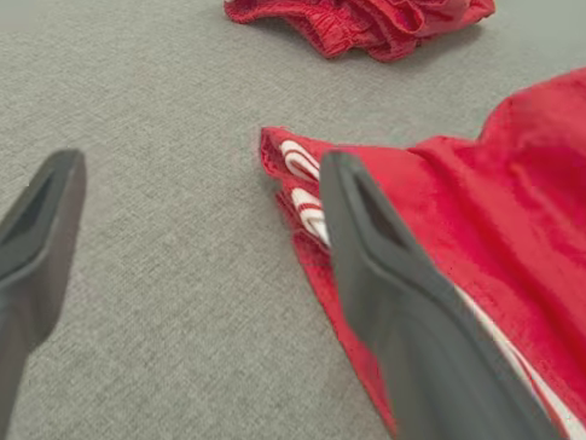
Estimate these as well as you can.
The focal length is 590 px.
Looking at this photo, what's the depth of point x=198, y=213? Use centimeters. Digits only. -> 23.1
How far into the scene is point x=267, y=311, counting from the camera? Use centimeters. Digits only. -> 20.5
How far is point x=435, y=237 from where the picture was taken? Use centimeters. Digits only. -> 24.7
Relative to the camera, is point x=476, y=120 farther off than point x=410, y=333? -> Yep.
How far away from the viewer does point x=549, y=185 sit? Use centimeters. Digits only. -> 26.6
Tell me the distance from the camera to point x=369, y=140. Use centimeters. Digits only. -> 30.2
